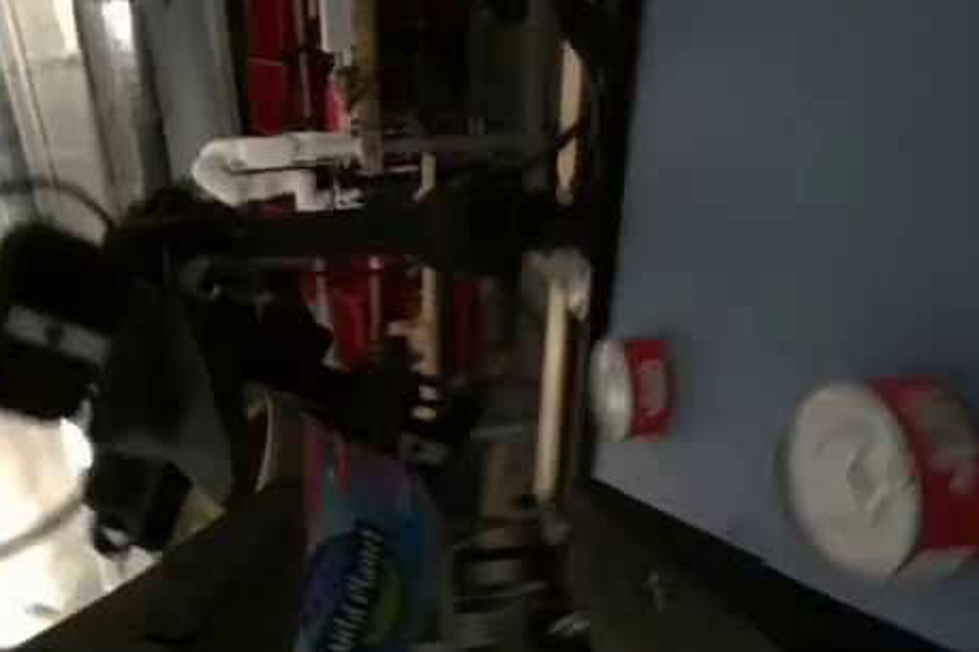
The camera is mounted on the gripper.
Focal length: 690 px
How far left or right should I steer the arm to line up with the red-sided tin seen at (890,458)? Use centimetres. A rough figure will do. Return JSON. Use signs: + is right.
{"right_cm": 18}
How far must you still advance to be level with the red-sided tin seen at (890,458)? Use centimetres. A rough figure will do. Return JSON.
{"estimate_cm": 15}
